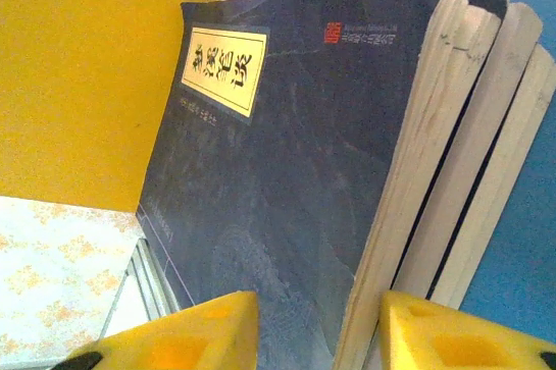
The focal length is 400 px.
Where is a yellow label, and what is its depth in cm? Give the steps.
Position in the image: (223, 65)
Endpoints: (216, 99), (230, 30)
Size in pixels = √((230 − 216)² + (99 − 30)²) = 70 px
Actual size ≈ 2.9 cm
Distance = focal length × actual size / size in pixels = 400 × 2.9 / 70 = 16.6 cm
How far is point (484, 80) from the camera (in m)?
0.085
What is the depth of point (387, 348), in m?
0.083
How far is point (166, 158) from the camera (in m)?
0.210
